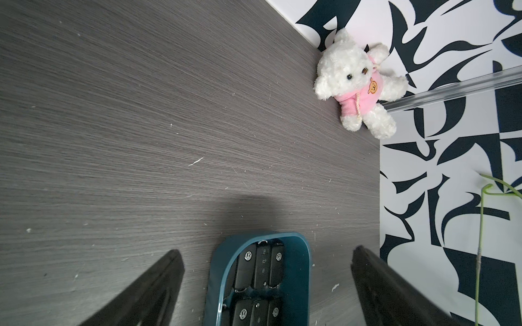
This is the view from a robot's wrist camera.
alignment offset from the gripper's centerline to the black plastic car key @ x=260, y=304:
left: 8 millimeters; down: 238 millimeters
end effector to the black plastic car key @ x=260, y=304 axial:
96 millimeters
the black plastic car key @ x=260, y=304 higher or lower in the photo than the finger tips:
lower
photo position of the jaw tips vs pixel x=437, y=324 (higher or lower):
higher
